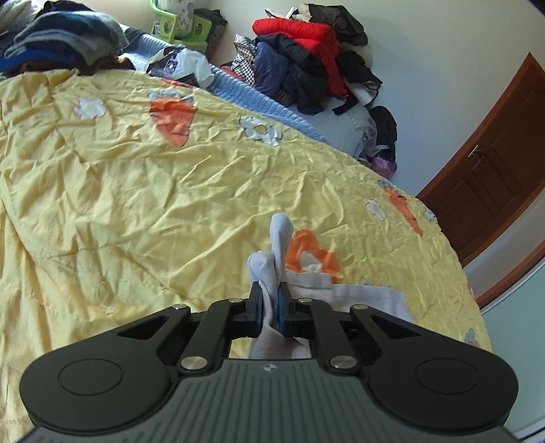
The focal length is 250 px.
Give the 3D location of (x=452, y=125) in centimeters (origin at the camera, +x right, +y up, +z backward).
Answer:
(140.5, 77.5, -147.3)

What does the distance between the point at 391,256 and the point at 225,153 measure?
13.06 inches

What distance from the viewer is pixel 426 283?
0.420m

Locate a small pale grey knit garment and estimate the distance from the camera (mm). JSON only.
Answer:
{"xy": [361, 296], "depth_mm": 298}

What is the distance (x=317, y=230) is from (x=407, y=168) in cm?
184.2

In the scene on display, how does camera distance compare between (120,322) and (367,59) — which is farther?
(367,59)

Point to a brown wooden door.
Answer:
(490, 170)

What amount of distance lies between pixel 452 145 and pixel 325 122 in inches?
43.82

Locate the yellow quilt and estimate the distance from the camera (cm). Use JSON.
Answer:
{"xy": [135, 191], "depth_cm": 24.9}

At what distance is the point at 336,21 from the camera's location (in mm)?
1093

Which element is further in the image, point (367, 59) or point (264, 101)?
point (367, 59)

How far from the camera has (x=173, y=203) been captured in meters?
0.263

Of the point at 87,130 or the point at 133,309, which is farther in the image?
the point at 87,130

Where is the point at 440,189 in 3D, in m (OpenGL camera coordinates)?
(1.403, 0.301, -1.730)

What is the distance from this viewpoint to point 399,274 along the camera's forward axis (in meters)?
0.391

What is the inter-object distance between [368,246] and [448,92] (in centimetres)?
184.9

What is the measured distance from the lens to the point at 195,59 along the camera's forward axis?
1.751 ft

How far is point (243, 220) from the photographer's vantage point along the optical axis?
0.299 meters

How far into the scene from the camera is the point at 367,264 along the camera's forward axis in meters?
0.363

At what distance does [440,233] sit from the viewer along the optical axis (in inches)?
25.57
